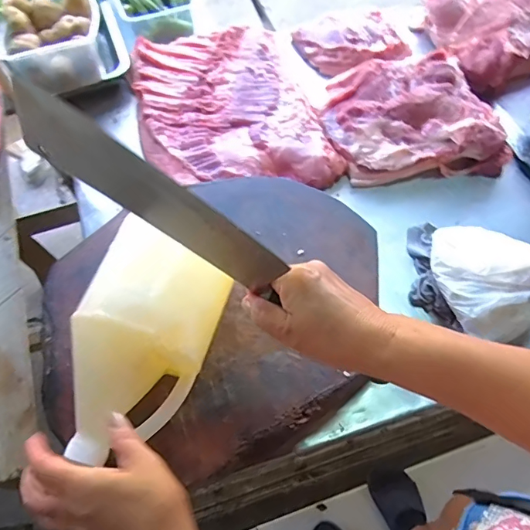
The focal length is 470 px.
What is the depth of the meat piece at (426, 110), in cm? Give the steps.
Edge pixels: (320, 118), (498, 118)
Actual size ≈ 31.2 cm
Apparent size = 498 − 320 = 178 px
Depth = focal length × actual size / apparent size = 470 × 31.2 / 178 = 82.4 cm
